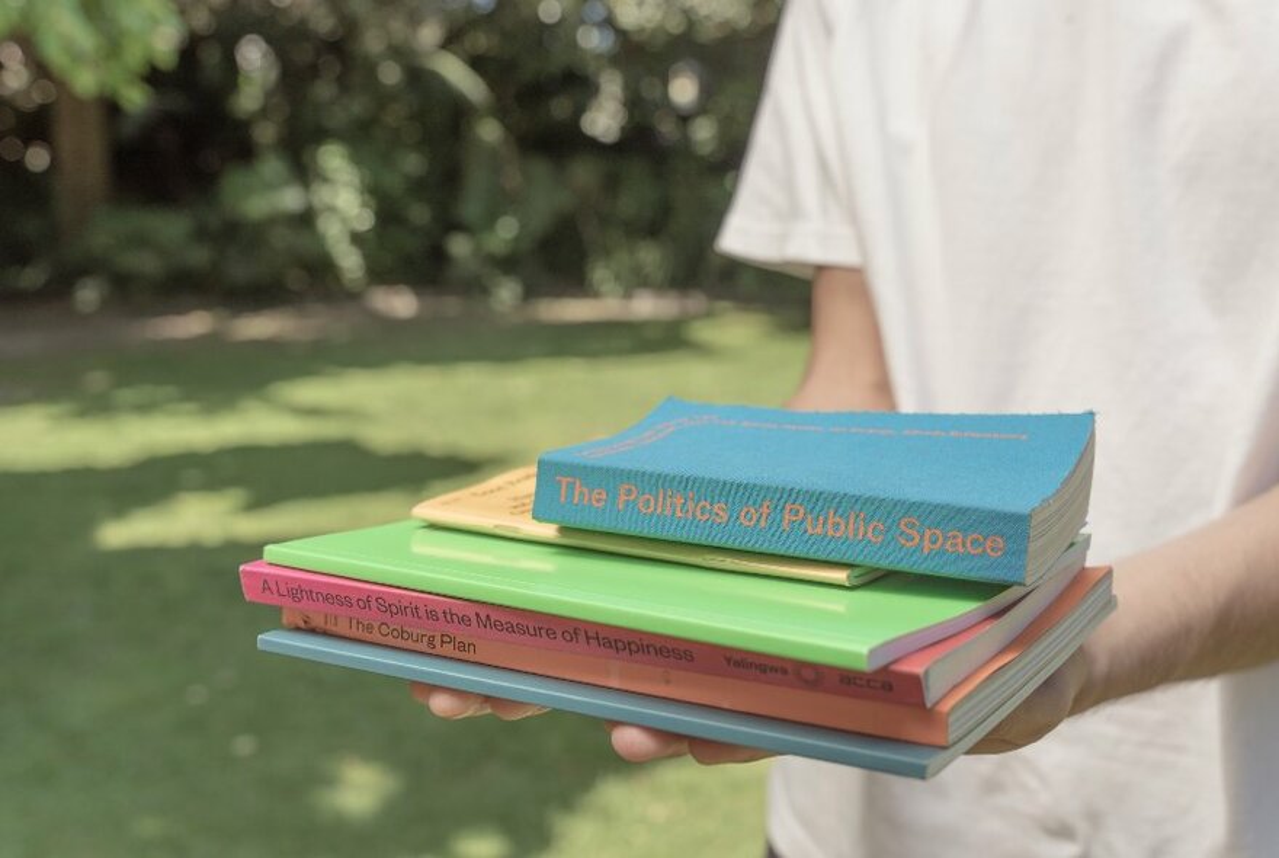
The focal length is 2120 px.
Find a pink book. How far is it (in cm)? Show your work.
Position in the image: (647, 647)
Edge pixels: (246, 595), (996, 653)
Size in pixels = sqrt((996 - 246)^2 + (653 - 595)^2) = 752 px
True size: about 25.4 cm
Depth = focal length * true size / size in pixels = 2120 * 25.4 / 752 = 71.6 cm
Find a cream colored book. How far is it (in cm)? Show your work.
Position in the image: (518, 522)
Edge pixels: (417, 505), (880, 575)
Size in pixels = sqrt((880 - 417)^2 + (575 - 505)^2) = 468 px
True size: about 17.4 cm
Depth = focal length * true size / size in pixels = 2120 * 17.4 / 468 = 78.8 cm
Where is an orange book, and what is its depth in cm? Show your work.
Position in the image: (766, 695)
Edge pixels: (284, 620), (1098, 620)
Size in pixels = 1098 - 284 = 814 px
True size: about 27.2 cm
Depth = focal length * true size / size in pixels = 2120 * 27.2 / 814 = 70.8 cm
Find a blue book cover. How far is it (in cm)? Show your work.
Position in the image: (699, 716)
Edge pixels: (257, 646), (1042, 681)
Size in pixels = sqrt((1042 - 257)^2 + (681 - 646)^2) = 786 px
True size: about 26.5 cm
Depth = focal length * true size / size in pixels = 2120 * 26.5 / 786 = 71.5 cm
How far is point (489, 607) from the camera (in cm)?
74.1
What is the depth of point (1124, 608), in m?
0.808
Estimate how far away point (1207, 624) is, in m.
0.828
